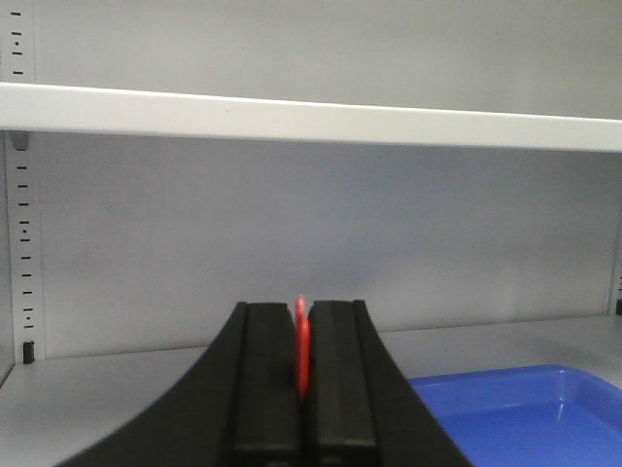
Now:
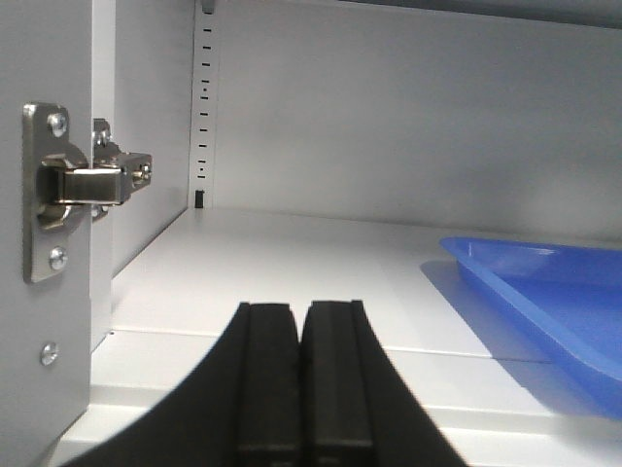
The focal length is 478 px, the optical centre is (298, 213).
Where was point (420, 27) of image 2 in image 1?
[257, 151]
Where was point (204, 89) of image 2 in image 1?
[24, 231]
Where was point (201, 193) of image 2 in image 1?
[30, 344]
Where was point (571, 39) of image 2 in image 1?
[397, 152]
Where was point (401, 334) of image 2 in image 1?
out of view
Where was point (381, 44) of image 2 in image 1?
[220, 168]
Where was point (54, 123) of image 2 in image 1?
out of view
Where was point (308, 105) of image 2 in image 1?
[149, 235]
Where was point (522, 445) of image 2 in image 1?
out of view
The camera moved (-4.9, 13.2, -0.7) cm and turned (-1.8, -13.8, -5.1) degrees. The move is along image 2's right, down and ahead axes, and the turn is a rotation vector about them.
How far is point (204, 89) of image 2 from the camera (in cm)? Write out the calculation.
Same point in image 1: (24, 231)
Lens distortion: small
Without the rotation = (24, 231) rotated by (1.8, 13.8, 5.1) degrees = (161, 198)
Parallax in y = 198 − 89 = 109 px
Pixels from centre = 198 − 213 = -15 px
Depth = (focal length × move down − pixels from centre × move ahead) ÷ parallax = (478 × 13.2 − (-15) × (-0.7)) ÷ 109 = (6309.6 − 10.5) ÷ 109 = 6299.1 ÷ 109 = 57.8 cm
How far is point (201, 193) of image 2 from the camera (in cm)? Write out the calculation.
Same point in image 1: (30, 344)
Lens distortion: small
Without the rotation = (30, 344) rotated by (1.8, 13.8, 5.1) degrees = (158, 299)
Parallax in y = 299 − 193 = 106 px
Pixels from centre = 299 − 213 = 86 px
Depth = (focal length × move down − pixels from centre × move ahead) ÷ parallax = (478 × 13.2 − 86 × (-0.7)) ÷ 106 = (6309.6 − (-60.2)) ÷ 106 = 6369.8 ÷ 106 = 60.1 cm
